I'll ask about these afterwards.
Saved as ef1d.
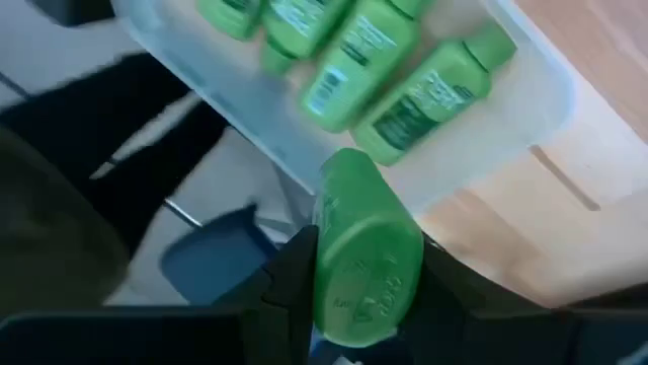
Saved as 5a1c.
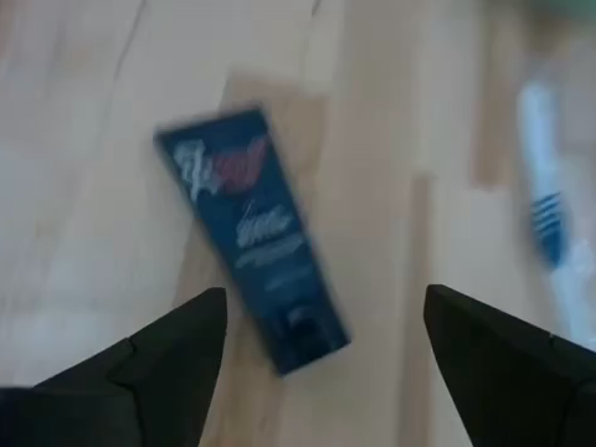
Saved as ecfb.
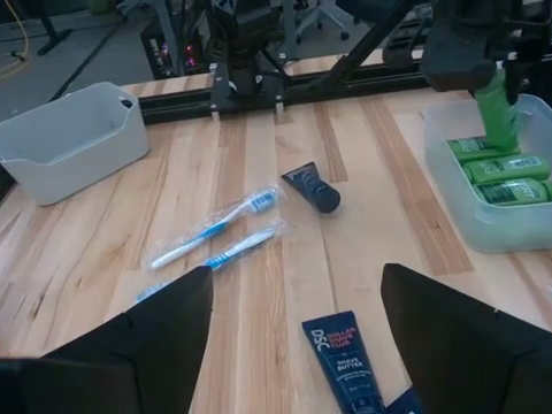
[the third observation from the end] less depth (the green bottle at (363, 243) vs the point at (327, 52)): The green bottle at (363, 243)
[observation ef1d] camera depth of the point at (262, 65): 20.5 cm
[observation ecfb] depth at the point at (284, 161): 51.0 cm
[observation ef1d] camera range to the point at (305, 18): 17.6 cm
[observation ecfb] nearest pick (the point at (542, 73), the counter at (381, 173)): The counter at (381, 173)
